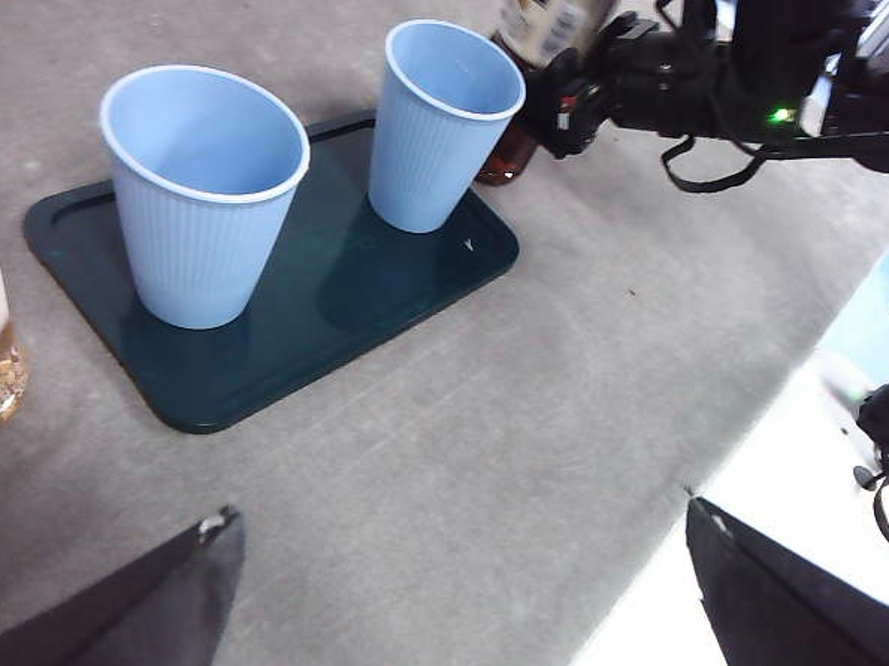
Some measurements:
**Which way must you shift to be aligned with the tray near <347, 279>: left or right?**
left

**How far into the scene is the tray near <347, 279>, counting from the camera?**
41.0 centimeters

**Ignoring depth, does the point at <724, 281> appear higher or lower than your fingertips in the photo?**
higher

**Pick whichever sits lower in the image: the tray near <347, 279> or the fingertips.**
the fingertips

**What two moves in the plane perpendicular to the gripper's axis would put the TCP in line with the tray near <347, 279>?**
7.4 centimeters to the left; 2.7 centimeters down

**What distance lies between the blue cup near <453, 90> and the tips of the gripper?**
36.6 centimeters

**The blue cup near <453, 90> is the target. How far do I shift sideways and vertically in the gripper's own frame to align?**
1.0 centimeters to the left; 8.0 centimeters up

